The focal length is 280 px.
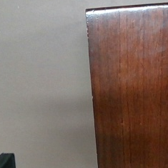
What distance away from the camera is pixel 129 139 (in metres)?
0.365

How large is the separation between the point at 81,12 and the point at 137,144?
0.969 feet

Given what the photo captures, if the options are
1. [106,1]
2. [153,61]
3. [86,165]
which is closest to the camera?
[153,61]

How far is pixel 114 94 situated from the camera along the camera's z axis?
356mm

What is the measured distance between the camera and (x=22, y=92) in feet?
1.935

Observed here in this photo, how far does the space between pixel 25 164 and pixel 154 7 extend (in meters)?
0.447

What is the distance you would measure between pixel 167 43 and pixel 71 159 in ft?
1.200

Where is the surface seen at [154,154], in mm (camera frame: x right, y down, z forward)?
(93, 92, 366)

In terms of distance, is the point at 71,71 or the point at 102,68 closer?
the point at 102,68

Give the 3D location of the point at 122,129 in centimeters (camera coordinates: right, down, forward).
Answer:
(5.1, 5.9, 36.4)

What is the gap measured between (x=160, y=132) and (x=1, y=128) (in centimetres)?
37.4

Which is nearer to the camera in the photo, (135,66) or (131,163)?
(135,66)

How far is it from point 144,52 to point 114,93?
6.4 centimetres

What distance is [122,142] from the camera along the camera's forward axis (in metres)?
0.367

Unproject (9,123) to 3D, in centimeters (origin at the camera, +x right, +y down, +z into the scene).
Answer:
(-15.9, 8.5, 60.5)

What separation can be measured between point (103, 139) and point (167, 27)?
0.543 feet

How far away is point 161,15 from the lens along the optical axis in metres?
0.332

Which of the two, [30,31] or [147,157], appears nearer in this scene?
[147,157]

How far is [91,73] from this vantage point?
354 millimetres

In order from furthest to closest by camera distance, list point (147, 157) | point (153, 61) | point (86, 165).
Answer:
point (86, 165) > point (147, 157) > point (153, 61)

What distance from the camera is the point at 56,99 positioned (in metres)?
0.584

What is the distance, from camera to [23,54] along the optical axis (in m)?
0.575

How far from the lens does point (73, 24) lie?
0.552 metres
